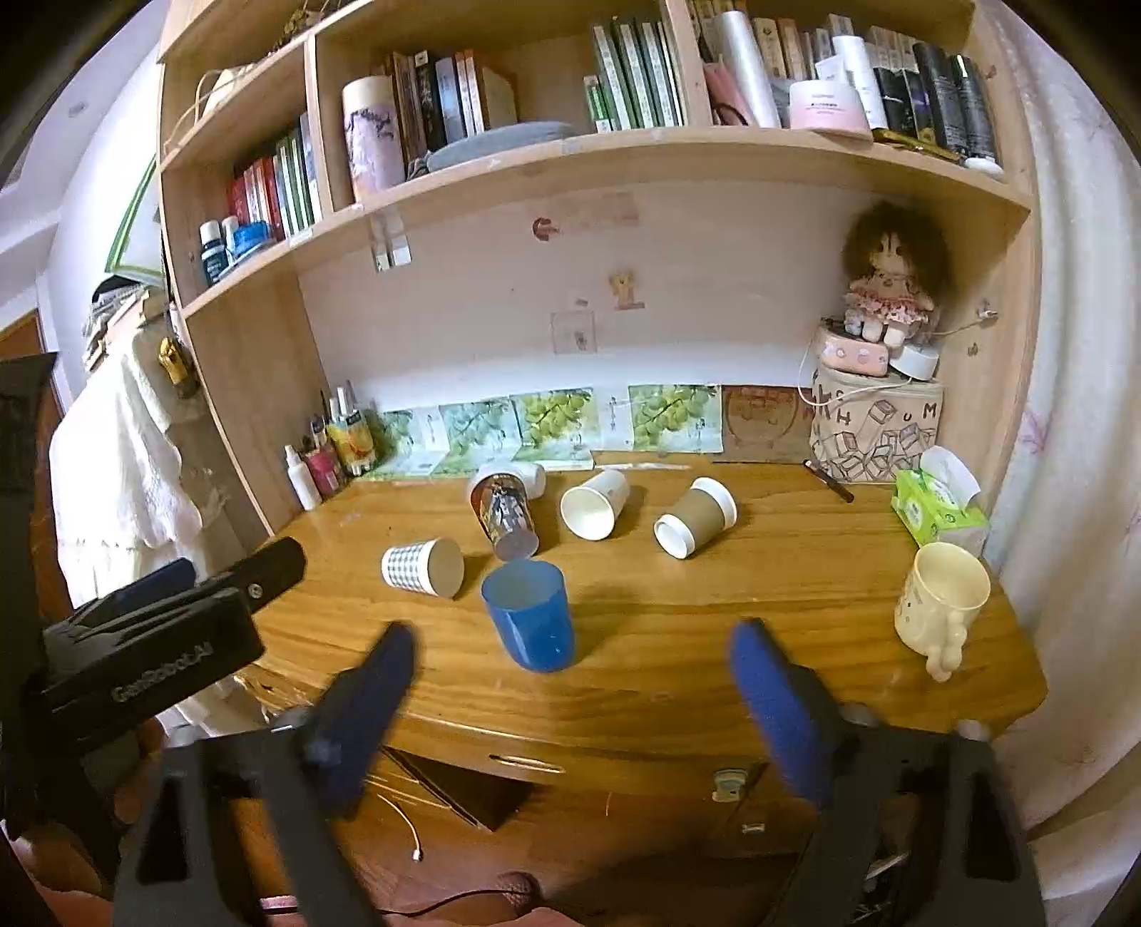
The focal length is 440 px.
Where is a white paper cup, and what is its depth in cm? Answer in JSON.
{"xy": [588, 506], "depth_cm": 53.4}
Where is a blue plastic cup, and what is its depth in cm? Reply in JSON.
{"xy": [525, 593], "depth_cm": 35.6}
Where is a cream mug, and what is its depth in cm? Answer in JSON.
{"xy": [948, 584], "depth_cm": 32.7}
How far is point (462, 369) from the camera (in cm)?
74.7
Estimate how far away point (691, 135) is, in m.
0.259
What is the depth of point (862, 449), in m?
0.532
